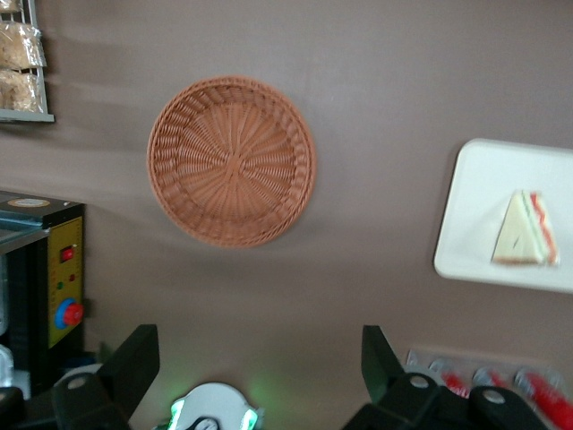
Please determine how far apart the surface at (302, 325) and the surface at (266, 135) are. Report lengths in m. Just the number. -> 0.392
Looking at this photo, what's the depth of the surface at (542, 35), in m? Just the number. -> 0.590
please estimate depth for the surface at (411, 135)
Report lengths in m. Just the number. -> 0.633
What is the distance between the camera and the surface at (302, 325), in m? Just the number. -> 0.727
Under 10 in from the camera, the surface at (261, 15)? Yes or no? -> No
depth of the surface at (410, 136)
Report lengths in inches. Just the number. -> 24.9
